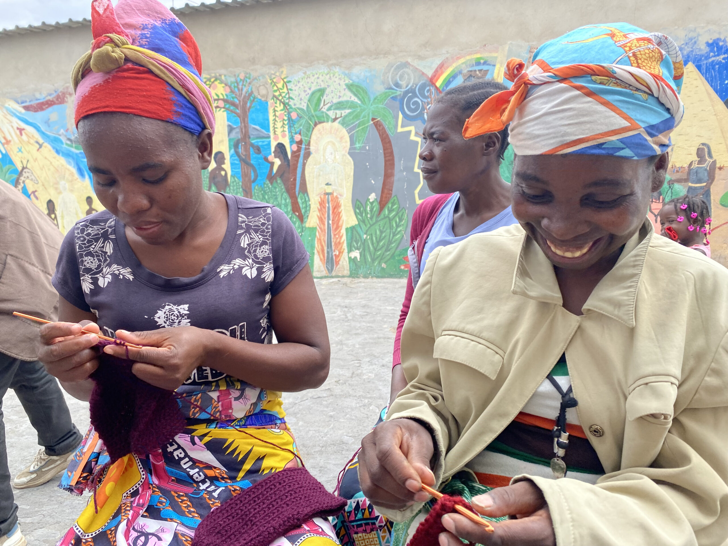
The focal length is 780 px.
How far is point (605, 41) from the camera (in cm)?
112.7
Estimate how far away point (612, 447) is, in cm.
115.9
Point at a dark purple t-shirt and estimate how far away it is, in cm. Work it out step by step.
Pixel: (192, 298)
Edge pixels: (55, 285), (306, 265)
Apparent size = sqrt((306 - 55)^2 + (285 - 265)^2) = 252 px
Actual size ≈ 46.3 cm
Distance = focal length * actual size / apparent size = 780 * 46.3 / 252 = 143.3 cm
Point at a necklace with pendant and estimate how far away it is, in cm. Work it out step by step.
Pixel: (560, 429)
Edge pixels: (553, 376), (558, 478)
Apparent size = sqrt((558 - 553)^2 + (478 - 376)^2) = 102 px
Actual size ≈ 15.6 cm
Distance = focal length * actual size / apparent size = 780 * 15.6 / 102 = 119.3 cm
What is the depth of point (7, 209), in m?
1.905
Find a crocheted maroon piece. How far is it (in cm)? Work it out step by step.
Pixel: (131, 410)
Edge pixels: (96, 369), (160, 446)
Apparent size = sqrt((160 - 96)^2 + (446 - 369)^2) = 100 px
Actual size ≈ 17.2 cm
Distance = focal length * actual size / apparent size = 780 * 17.2 / 100 = 134.2 cm
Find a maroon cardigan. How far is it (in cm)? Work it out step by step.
Pixel: (415, 256)
Edge pixels: (392, 365), (431, 196)
Apparent size = sqrt((431 - 392)^2 + (365 - 196)^2) = 173 px
Actual size ≈ 44.3 cm
Distance = focal length * actual size / apparent size = 780 * 44.3 / 173 = 199.7 cm
